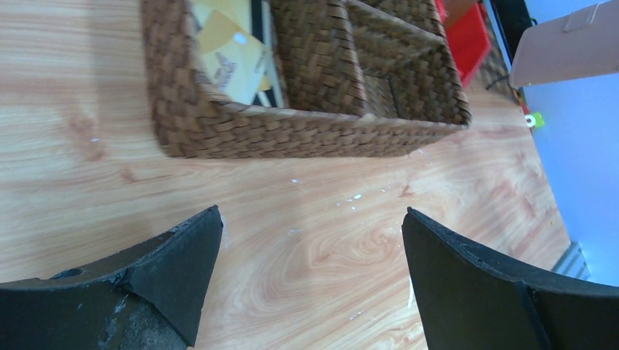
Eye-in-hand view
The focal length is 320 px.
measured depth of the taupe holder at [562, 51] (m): 0.298
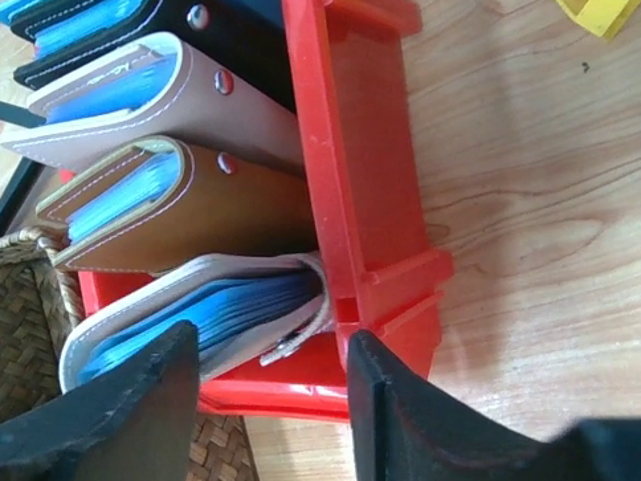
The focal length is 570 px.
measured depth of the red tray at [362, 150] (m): 0.169
